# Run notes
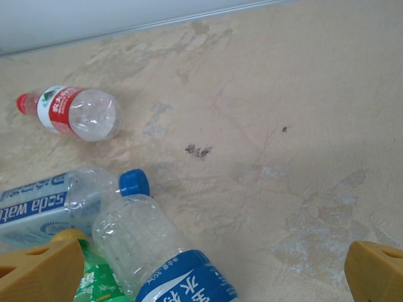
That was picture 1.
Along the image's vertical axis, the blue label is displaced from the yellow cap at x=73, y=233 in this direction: down.
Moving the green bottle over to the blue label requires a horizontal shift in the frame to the right.
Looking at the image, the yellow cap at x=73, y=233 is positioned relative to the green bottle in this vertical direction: up.
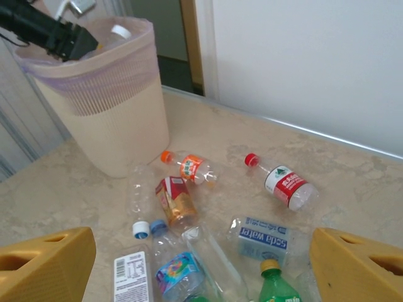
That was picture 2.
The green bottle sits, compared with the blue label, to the right in the photo.
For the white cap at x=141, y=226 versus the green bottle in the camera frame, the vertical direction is up.
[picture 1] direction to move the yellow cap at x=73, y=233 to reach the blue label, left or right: right
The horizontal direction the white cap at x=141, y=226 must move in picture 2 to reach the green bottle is right.
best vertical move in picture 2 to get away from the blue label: up
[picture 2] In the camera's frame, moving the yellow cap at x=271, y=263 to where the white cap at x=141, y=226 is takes 0.22m to the left, 0.04m up and 0.07m forward.
